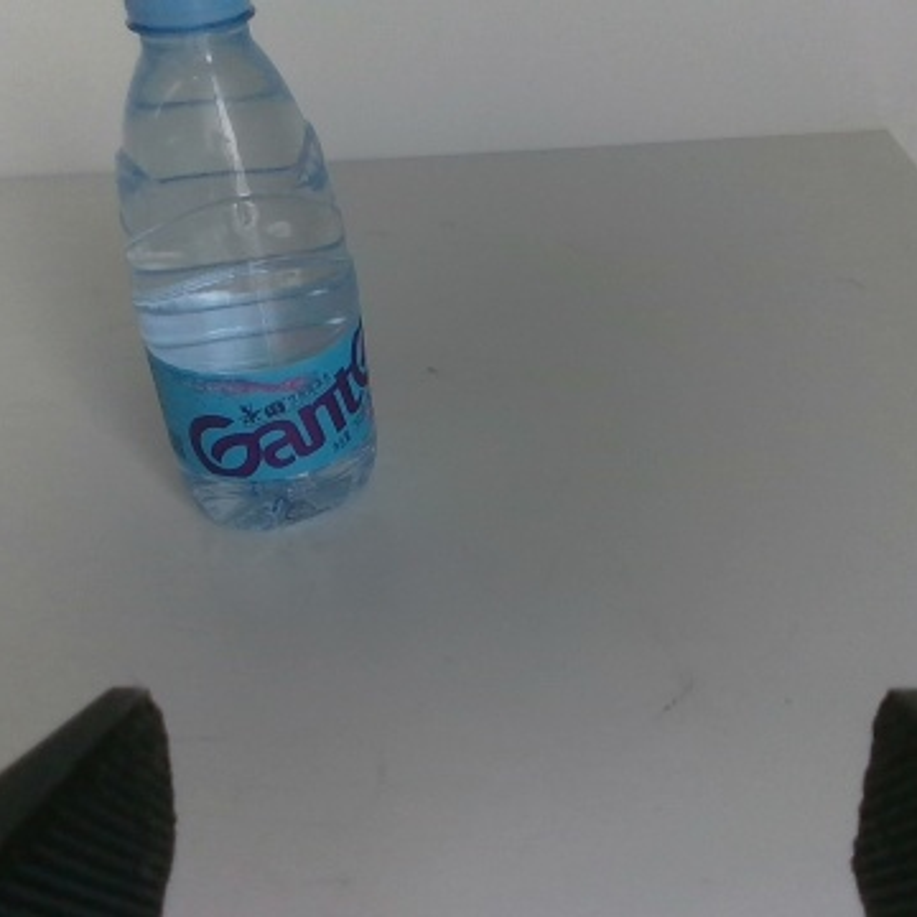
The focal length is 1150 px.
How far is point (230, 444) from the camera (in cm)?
33.1
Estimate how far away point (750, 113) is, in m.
0.62
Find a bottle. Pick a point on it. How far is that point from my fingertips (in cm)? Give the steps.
Where the fingertips would meet: pixel (513, 774), depth ~ 11.9 cm
Bottle: pixel (235, 227), depth ~ 31.4 cm
Ahead = object depth - fingertip depth = 31.4 - 11.9 = 19.5 cm
Right of the fingertips ~ -6.4 cm
Down from the fingertips ~ -9.6 cm
Straight-line distance = sqrt(ahead**2 + right**2 + down**2) = sqrt(19.5**2 + (-6.4)**2 + (-9.6)**2) = 22.7 cm
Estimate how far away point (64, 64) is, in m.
0.60
